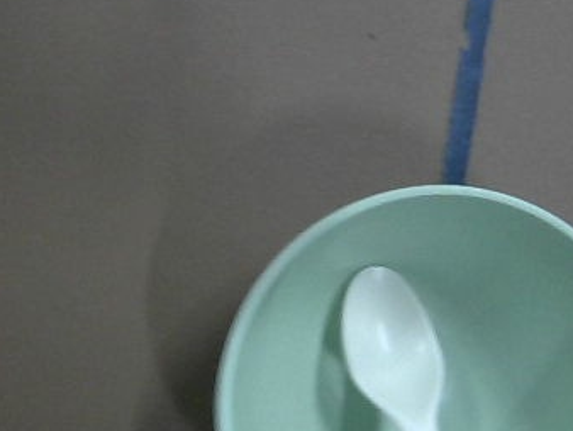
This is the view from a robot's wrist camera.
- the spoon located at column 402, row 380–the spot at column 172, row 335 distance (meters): 0.082
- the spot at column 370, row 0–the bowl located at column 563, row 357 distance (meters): 0.141
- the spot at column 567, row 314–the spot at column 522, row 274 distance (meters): 0.019
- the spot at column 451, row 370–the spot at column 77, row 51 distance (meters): 0.173
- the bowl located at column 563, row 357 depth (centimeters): 26.5
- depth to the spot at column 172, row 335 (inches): 10.9
